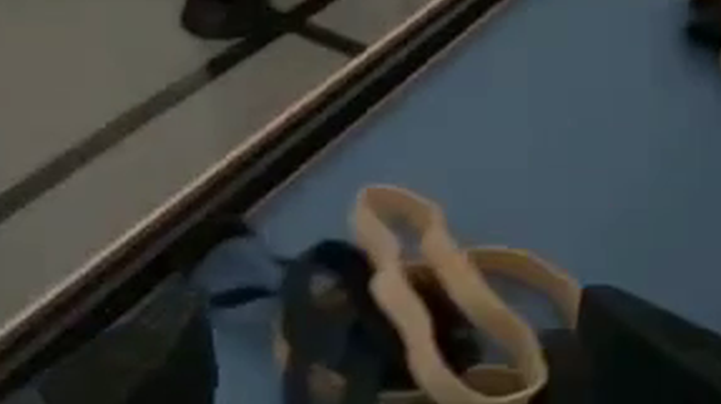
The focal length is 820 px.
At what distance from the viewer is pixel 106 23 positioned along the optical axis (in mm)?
2161

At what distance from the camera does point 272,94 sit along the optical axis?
1925 mm

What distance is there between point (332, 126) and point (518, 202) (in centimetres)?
11.6

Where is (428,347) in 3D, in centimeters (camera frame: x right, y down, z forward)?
(2.6, 5.7, 32.3)

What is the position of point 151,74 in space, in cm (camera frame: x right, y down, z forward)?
(-51.9, -31.8, 199.7)

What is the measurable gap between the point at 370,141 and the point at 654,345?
392 millimetres

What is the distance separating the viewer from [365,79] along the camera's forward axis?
1.634ft

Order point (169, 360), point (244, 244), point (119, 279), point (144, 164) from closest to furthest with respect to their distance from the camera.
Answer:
point (169, 360) < point (119, 279) < point (244, 244) < point (144, 164)

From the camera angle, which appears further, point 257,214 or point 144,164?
point 144,164

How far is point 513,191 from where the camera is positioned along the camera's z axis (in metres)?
0.445

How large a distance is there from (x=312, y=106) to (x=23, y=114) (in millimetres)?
1610

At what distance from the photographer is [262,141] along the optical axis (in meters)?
0.450

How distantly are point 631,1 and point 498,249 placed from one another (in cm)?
29.1

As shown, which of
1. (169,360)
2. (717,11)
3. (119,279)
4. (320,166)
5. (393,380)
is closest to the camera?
(169,360)

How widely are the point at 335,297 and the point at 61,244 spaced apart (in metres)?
1.356

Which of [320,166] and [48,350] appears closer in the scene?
[48,350]

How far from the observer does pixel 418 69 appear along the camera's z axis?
531mm

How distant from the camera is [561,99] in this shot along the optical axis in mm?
507

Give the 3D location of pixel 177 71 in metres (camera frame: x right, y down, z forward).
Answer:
(-0.458, -0.325, 2.004)

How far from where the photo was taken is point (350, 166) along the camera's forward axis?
0.461 metres

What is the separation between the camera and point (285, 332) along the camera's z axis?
0.354 m

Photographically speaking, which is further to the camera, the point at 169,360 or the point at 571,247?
the point at 571,247
